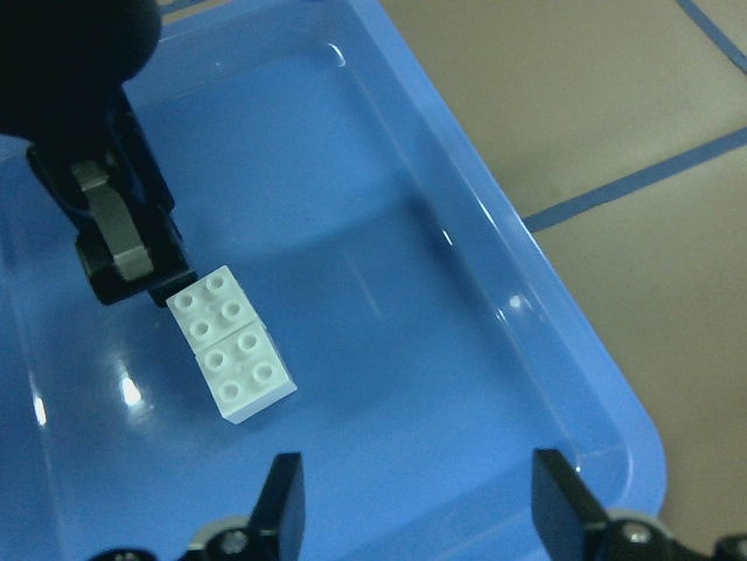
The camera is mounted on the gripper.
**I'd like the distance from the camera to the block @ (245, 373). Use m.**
Depth: 0.239m.

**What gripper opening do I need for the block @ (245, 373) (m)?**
It measures about 0.032m.

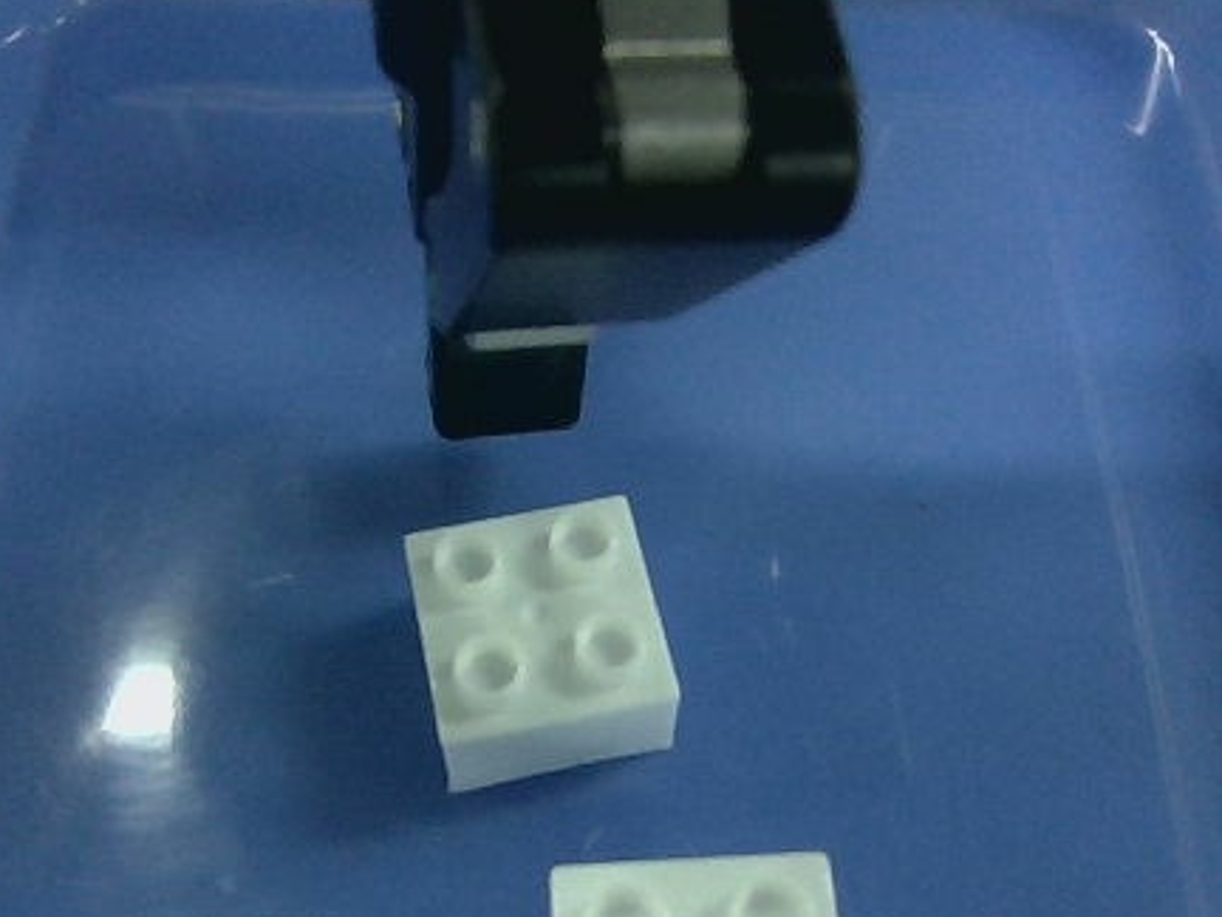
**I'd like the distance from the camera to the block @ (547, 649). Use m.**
Depth: 0.176m.

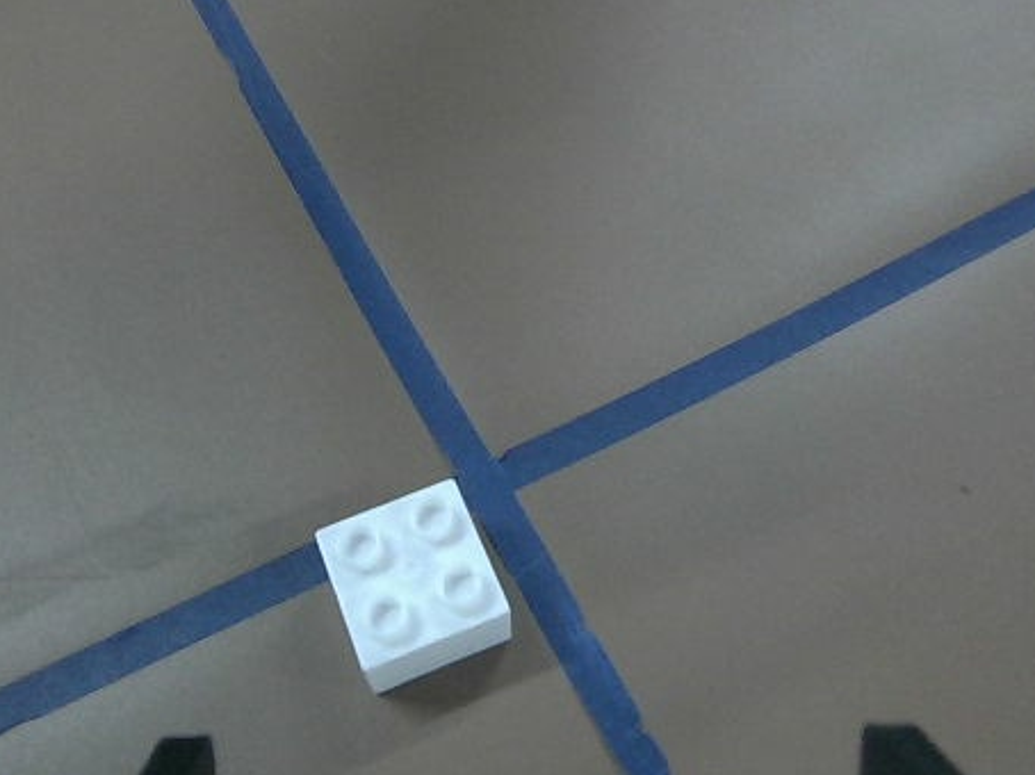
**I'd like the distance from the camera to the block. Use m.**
Depth: 0.213m.

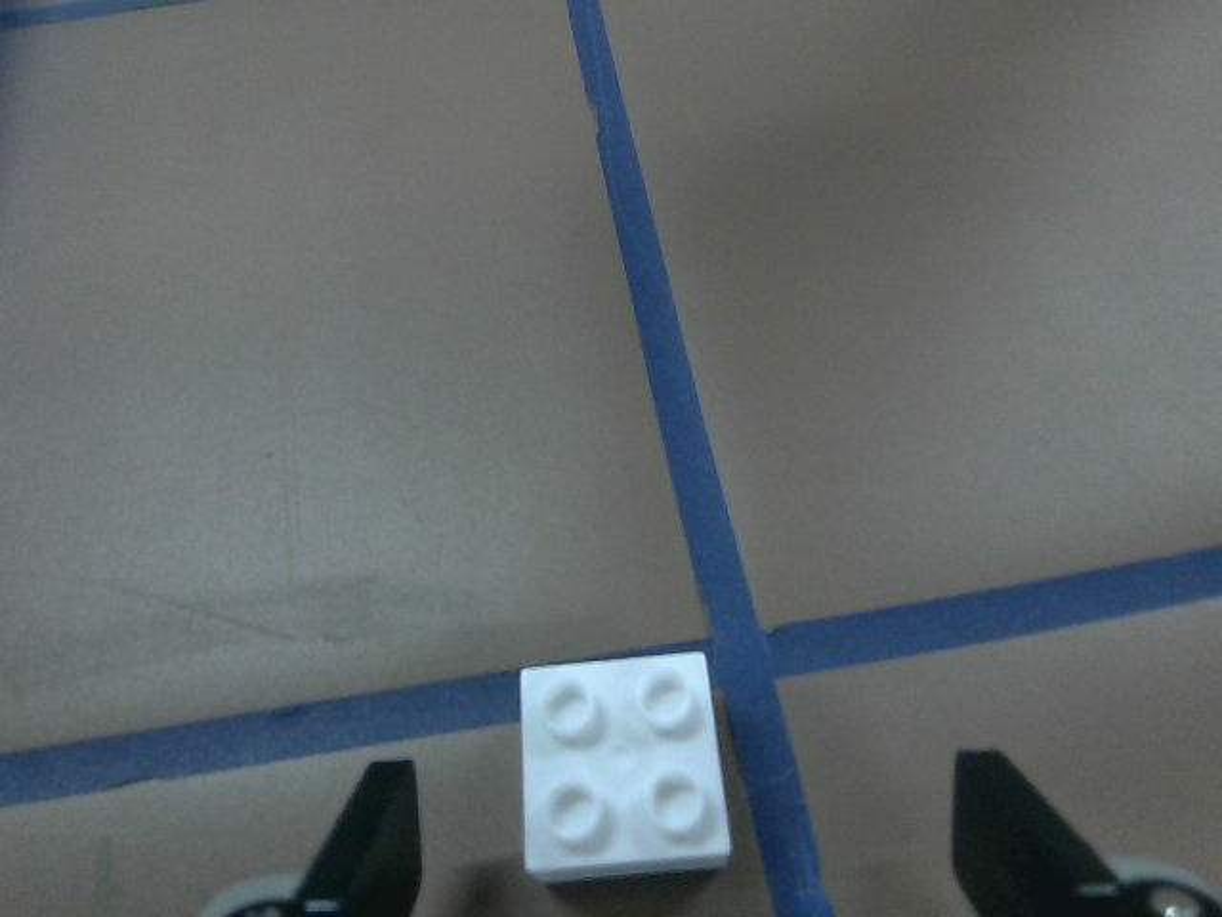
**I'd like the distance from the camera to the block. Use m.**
Depth: 0.142m.

